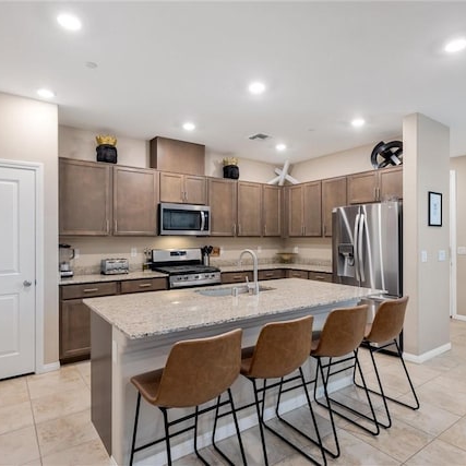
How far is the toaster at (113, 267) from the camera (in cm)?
418.0
